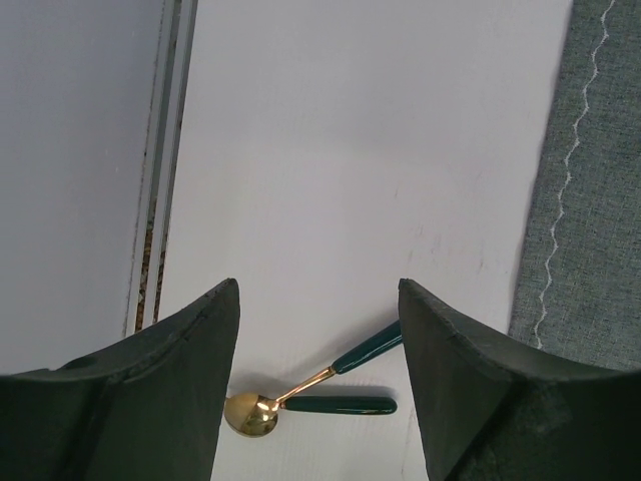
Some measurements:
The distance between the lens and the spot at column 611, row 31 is 24.8 cm.
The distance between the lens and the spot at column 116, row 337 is 38.7 cm.
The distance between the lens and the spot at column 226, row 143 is 31.4 cm.
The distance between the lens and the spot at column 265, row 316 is 31.3 cm.
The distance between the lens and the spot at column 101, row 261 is 35.2 cm.
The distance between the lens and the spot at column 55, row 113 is 28.2 cm.
